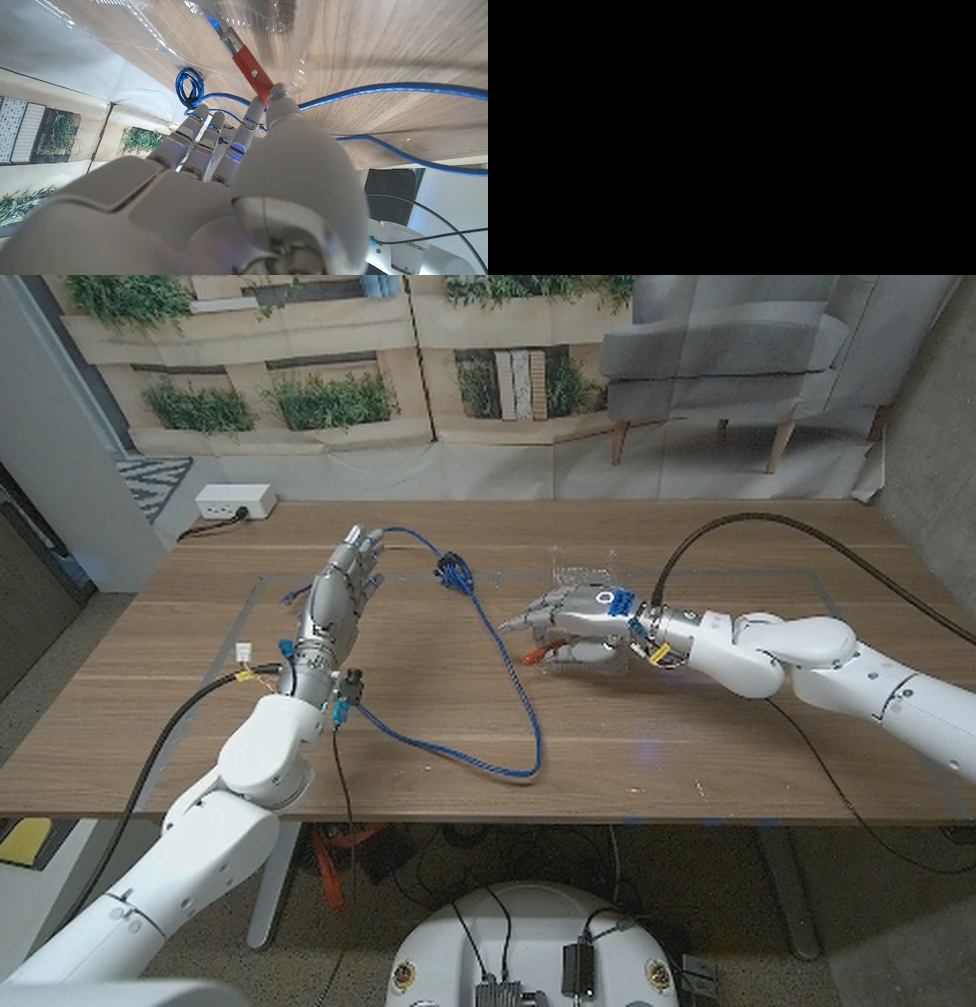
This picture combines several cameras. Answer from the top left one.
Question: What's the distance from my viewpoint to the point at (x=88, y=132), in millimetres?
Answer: About 507 millimetres.

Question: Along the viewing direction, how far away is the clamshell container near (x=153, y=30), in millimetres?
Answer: About 259 millimetres.

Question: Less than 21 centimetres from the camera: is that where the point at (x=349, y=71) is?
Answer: Yes.

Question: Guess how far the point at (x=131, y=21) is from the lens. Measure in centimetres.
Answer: About 26.1 centimetres.

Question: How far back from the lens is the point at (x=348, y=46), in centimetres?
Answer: About 13.7 centimetres.

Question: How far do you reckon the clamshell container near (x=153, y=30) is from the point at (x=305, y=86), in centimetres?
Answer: About 23.9 centimetres.

